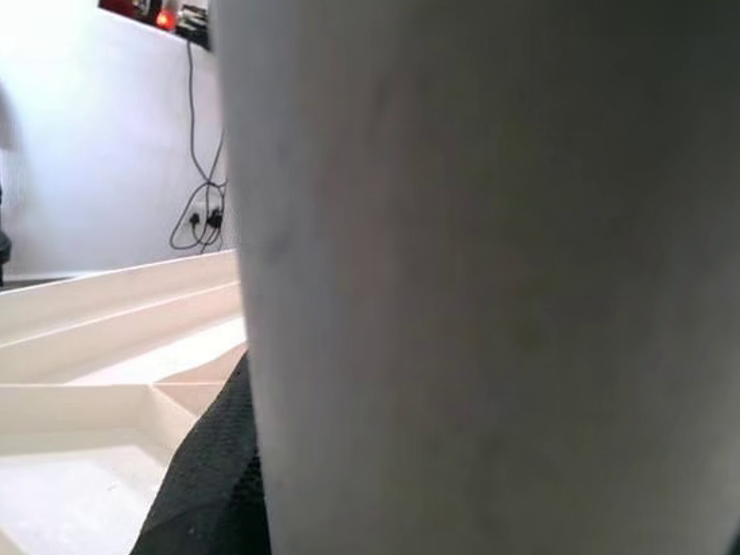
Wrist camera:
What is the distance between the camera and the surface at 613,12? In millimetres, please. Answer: Approximately 39 millimetres.
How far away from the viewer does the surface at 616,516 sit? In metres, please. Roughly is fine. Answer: Approximately 0.06 metres.
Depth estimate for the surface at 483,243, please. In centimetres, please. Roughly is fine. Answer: Approximately 5 centimetres.
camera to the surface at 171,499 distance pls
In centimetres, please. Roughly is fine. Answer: Approximately 6 centimetres.
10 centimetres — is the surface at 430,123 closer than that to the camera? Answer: Yep.
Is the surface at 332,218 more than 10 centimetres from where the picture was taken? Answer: Nope.
